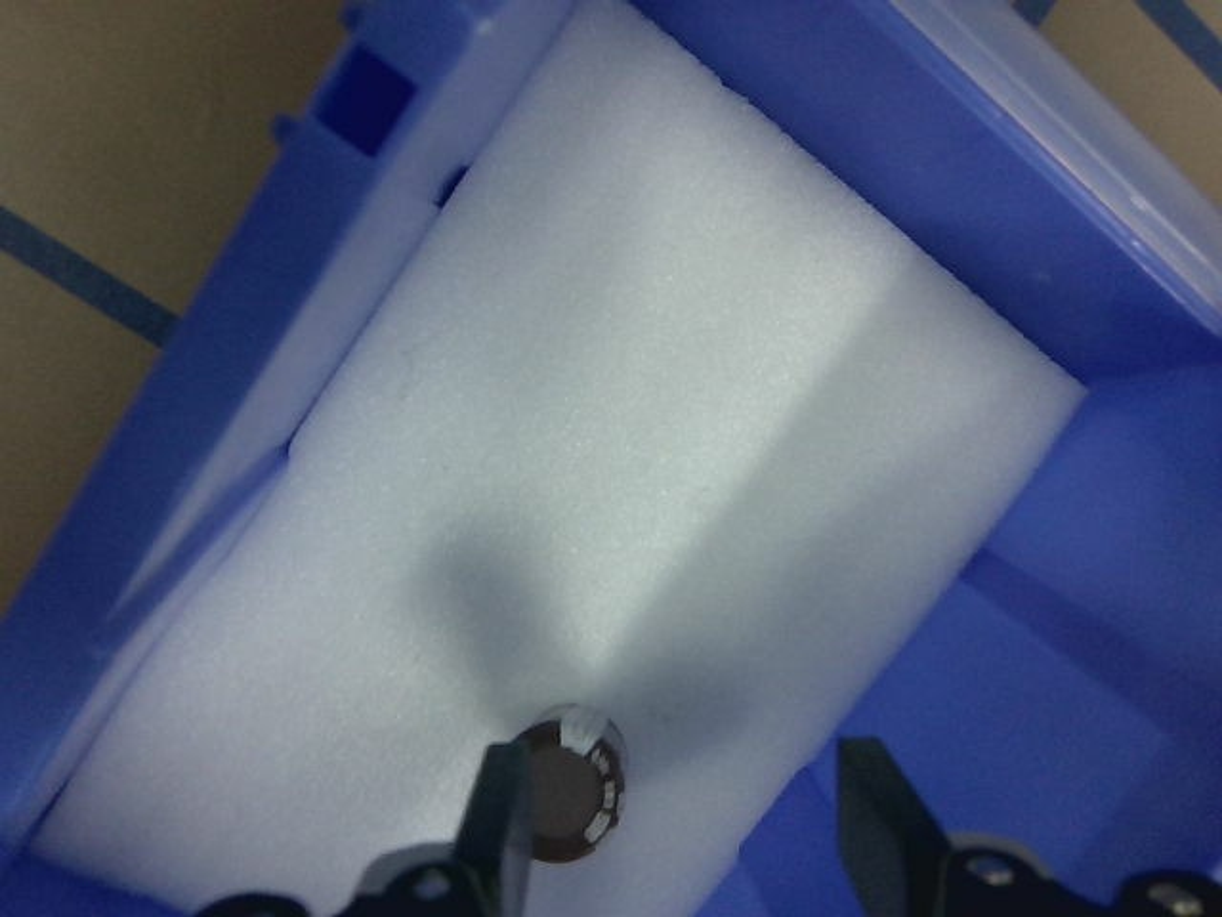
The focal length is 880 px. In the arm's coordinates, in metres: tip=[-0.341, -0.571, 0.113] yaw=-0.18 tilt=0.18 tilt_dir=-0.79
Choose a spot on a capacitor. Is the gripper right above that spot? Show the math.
Capacitor: at (573, 784)
Going straight down, the gripper lands at: (610, 605)
Gap right in the picture ≈ -0.021 m
Gap up in the picture ≈ 0.014 m, after correcting for the viewing angle (in raw pixels, the point is below the landing spot)
Picture right, in the arm's axes = (cos(yaw), sin(yaw)) = (cos(-0.18), sin(-0.18)) = (0.984, -0.179)
Picture up, in the arm's axes = (-sin(yaw), cos(yaw)) = (0.179, 0.984)
Move = gap right * picture right + gap up * picture up = -0.021 * (0.984, -0.179) + 0.014 * (0.179, 0.984) = (-0.018, 0.018) m
Target = tip + move = (-0.341, -0.571) + (-0.018, 0.018) = (-0.359, -0.553) m
Distance to move = sqrt((-0.018)^2 + 0.018^2) = 0.025 m
Lined up (within 0.02 m)? 0.025 >= 0.02, so no
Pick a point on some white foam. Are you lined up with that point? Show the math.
White foam: at (631, 478)
Going straight down, the gripper lands at: (610, 605)
Gap right in the picture ≈ 0.007 m
Gap up in the picture ≈ 0.037 m
Picture right, in the arm's axes = (cos(yaw), sin(yaw)) = (cos(-0.18), sin(-0.18)) = (0.984, -0.179)
Picture up, in the arm's axes = (-sin(yaw), cos(yaw)) = (0.179, 0.984)
Move = gap right * picture right + gap up * picture up = 0.007 * (0.984, -0.179) + 0.037 * (0.179, 0.984) = (0.014, 0.035) m
Target = tip + move = (-0.341, -0.571) + (0.014, 0.035) = (-0.327, -0.536) m
Distance to move = sqrt(0.014^2 + 0.035^2) = 0.038 m
Lined up (within 0.02 m)? 0.038 >= 0.02, so no
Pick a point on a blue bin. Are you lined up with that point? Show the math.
Blue bin: at (1070, 230)
Going straight down, the gripper lands at: (610, 605)
Gap right in the picture ≈ 0.099 m
Gap up in the picture ≈ 0.099 m
Picture right, in the arm's axes = (cos(yaw), sin(yaw)) = (cos(-0.18), sin(-0.18)) = (0.984, -0.179)
Picture up, in the arm's axes = (-sin(yaw), cos(yaw)) = (0.179, 0.984)
Move = gap right * picture right + gap up * picture up = 0.099 * (0.984, -0.179) + 0.099 * (0.179, 0.984) = (0.115, 0.080) m
Target = tip + move = (-0.341, -0.571) + (0.115, 0.080) = (-0.226, -0.491) m
Distance to move = sqrt(0.115^2 + 0.080^2) = 0.140 m
Lined up (within 0.02 m)? 0.140 >= 0.02, so no
